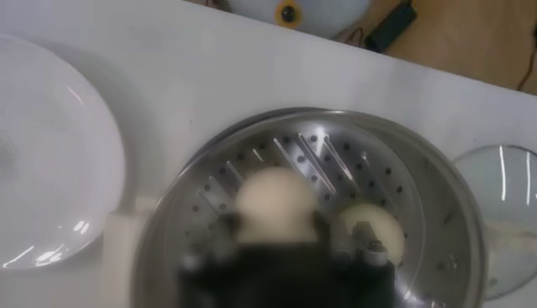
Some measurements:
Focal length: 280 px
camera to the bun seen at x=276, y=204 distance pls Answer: 9.0 inches.
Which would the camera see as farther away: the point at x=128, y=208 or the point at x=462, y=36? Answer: The point at x=462, y=36.
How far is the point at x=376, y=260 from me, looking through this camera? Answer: 5.7 inches.
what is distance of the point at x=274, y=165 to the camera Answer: 10.9 inches.
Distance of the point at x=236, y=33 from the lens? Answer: 15.2 inches.
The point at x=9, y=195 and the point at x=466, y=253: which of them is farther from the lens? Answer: The point at x=9, y=195.
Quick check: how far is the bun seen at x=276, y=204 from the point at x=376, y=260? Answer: 3.9 inches.
